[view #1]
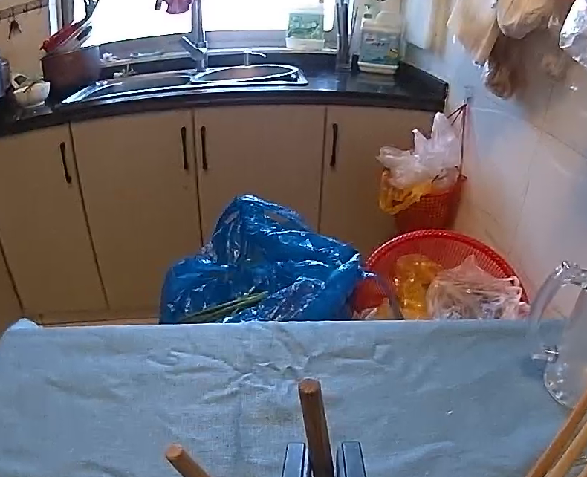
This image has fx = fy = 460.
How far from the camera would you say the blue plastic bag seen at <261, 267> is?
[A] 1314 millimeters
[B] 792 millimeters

[B] 792 millimeters

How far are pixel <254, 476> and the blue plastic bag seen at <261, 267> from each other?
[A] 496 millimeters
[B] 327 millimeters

[A] 496 millimeters

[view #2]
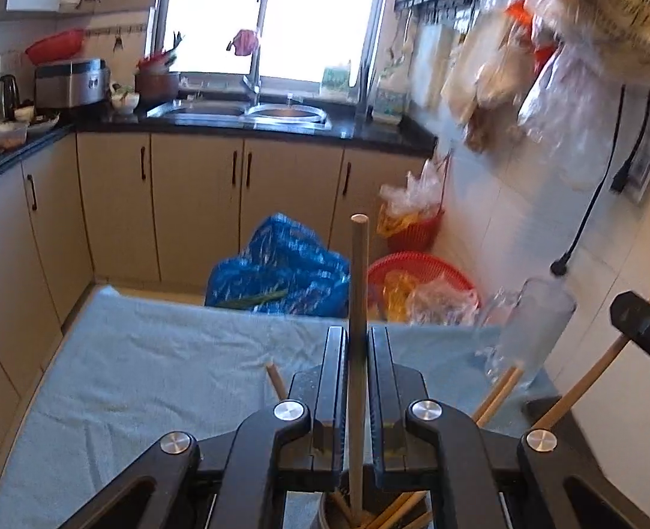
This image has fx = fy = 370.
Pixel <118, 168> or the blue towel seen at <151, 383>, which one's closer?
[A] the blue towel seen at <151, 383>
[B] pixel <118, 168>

[A] the blue towel seen at <151, 383>

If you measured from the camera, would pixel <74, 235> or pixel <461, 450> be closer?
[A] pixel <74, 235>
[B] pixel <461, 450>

[B] pixel <461, 450>

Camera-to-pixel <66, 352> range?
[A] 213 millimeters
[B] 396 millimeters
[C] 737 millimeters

[B] 396 millimeters

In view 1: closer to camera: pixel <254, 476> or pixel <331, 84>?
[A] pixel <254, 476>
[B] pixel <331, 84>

[A] pixel <254, 476>

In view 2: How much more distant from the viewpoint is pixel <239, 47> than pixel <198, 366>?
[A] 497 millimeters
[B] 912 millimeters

[B] 912 millimeters

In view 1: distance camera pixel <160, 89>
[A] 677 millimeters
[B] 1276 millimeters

[B] 1276 millimeters

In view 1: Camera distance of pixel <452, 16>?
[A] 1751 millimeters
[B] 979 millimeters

[B] 979 millimeters

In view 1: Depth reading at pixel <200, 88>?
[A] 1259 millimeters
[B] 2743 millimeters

[A] 1259 millimeters

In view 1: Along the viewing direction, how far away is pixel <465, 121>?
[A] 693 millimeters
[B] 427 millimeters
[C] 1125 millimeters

[C] 1125 millimeters

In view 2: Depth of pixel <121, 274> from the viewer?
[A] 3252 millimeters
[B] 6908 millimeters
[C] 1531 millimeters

[C] 1531 millimeters

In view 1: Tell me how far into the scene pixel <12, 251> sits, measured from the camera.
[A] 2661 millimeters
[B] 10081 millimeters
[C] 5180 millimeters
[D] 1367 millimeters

[D] 1367 millimeters

